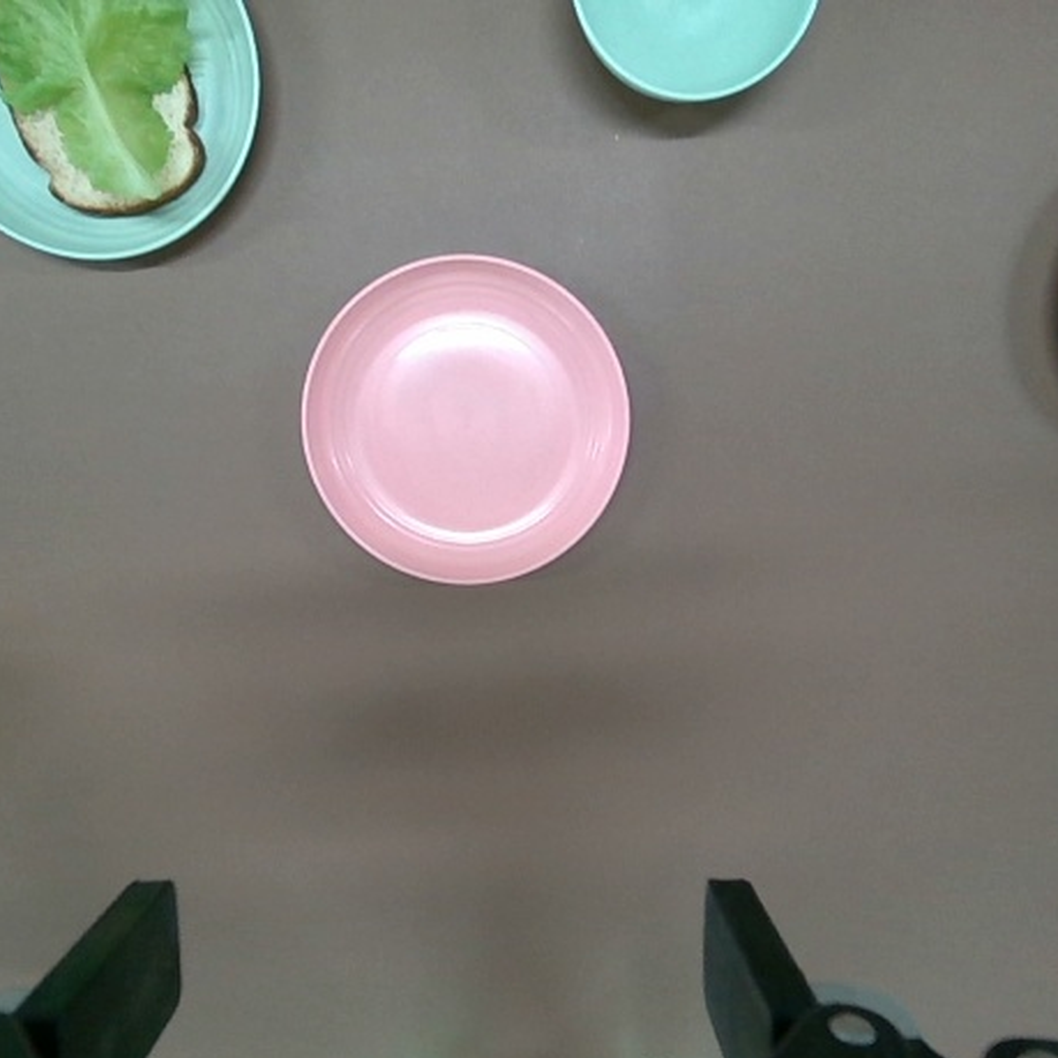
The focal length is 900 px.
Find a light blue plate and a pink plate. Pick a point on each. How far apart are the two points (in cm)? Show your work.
Light blue plate: at (685, 51), depth ≈ 50.3 cm
Pink plate: at (464, 390), depth ≈ 55.4 cm
Offset across the image ≈ 22.4 cm
Depth offset = 55.4 - 50.3 = 5.1 cm
Straight-line distance = sqrt(offset across the image^2 + depth offset^2) = sqrt(22.4^2 + 5.1^2) = 23.0 cm
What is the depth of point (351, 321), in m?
0.528
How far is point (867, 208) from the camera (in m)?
0.537
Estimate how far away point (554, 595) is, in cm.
58.9
